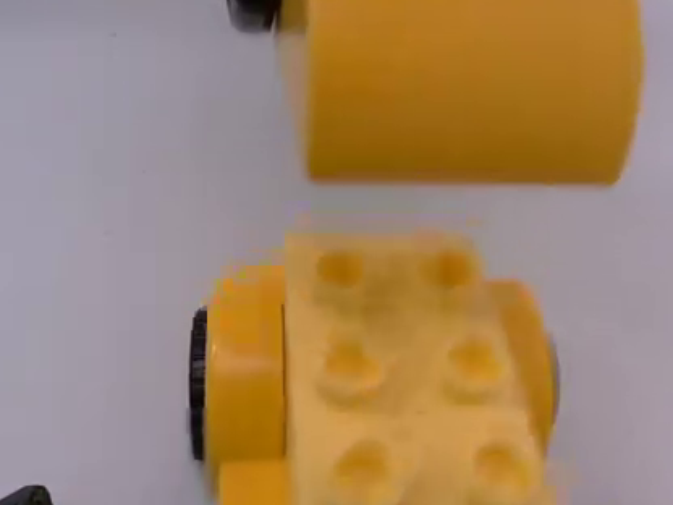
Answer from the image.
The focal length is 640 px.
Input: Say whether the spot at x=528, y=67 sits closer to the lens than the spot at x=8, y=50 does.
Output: yes
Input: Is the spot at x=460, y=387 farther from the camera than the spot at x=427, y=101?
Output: yes
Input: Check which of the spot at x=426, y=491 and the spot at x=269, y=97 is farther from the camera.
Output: spot at x=269, y=97
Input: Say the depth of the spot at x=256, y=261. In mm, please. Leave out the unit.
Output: 157
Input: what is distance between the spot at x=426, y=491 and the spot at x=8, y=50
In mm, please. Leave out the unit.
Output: 207
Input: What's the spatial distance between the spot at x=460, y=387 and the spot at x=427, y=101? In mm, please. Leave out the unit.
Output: 39
